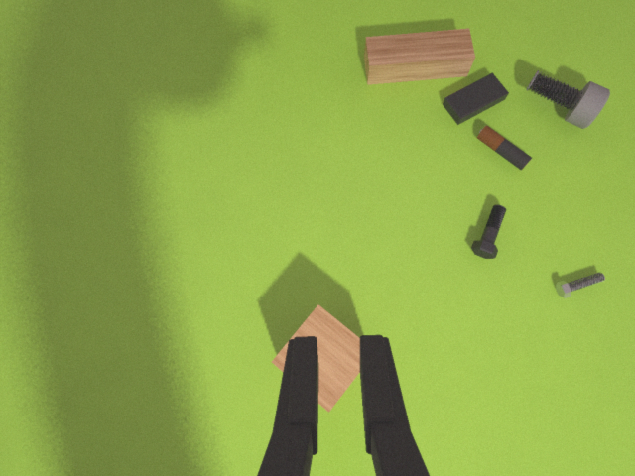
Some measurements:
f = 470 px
* **the bolt at 489,234 camera depth:** 0.394 m
* **nearer the camera, the cube at 331,355 or the battery at 504,147:** The cube
* **point 232,286 depth from viewpoint:** 0.404 m
* **the block at 475,98 range from camera:** 0.434 m
